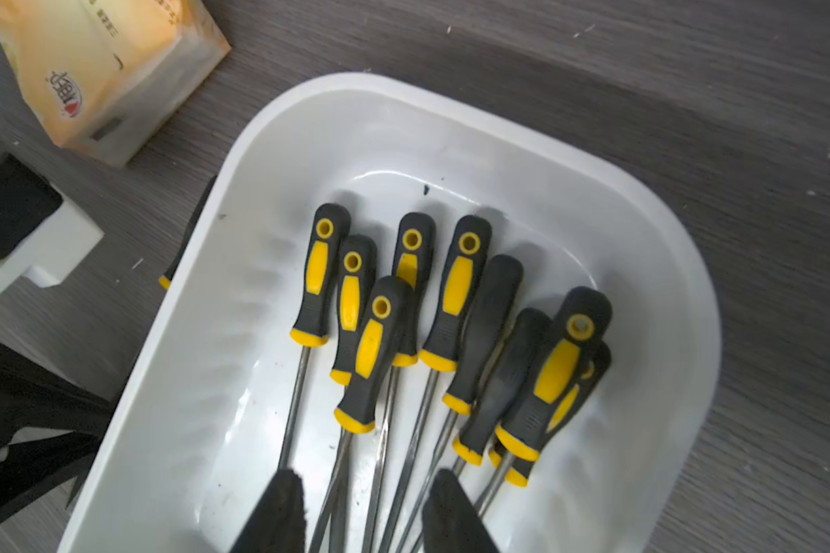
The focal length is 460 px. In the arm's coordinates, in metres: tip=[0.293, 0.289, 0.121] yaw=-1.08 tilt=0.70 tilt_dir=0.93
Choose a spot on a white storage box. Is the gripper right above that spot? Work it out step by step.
White storage box: pixel (362, 142)
Spot straight below the gripper: (374, 490)
Error right in the image ~ -0.034 m
Error up in the image ~ 0.100 m
Image right, in the arm's axes = (cos(yaw), sin(yaw)) = (cos(-1.08), sin(-1.08)) = (0.471, -0.882)
Image up, in the arm's axes = (-sin(yaw), cos(yaw)) = (0.882, 0.471)
Move = error right * image right + error up * image up = -0.034 * (0.471, -0.882) + 0.100 * (0.882, 0.471) = (0.072, 0.077) m
Goal = tip + move = (0.293, 0.289) + (0.072, 0.077) = (0.365, 0.366) m
Distance to move = sqrt(0.072**2 + 0.077**2) = 0.105 m
Lined up (within 0.02 m)? 0.105 >= 0.02, so no
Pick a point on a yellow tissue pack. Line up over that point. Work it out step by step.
Yellow tissue pack: pixel (107, 31)
Spot straight below the gripper: (374, 490)
Error right in the image ~ -0.163 m
Error up in the image ~ 0.162 m
Image right, in the arm's axes = (cos(yaw), sin(yaw)) = (cos(-1.08), sin(-1.08)) = (0.471, -0.882)
Image up, in the arm's axes = (-sin(yaw), cos(yaw)) = (0.882, 0.471)
Move = error right * image right + error up * image up = -0.163 * (0.471, -0.882) + 0.162 * (0.882, 0.471) = (0.066, 0.220) m
Goal = tip + move = (0.293, 0.289) + (0.066, 0.220) = (0.359, 0.509) m
Distance to move = sqrt(0.066**2 + 0.220**2) = 0.230 m
Already lined up (within 0.02 m)? 0.230 >= 0.02, so no
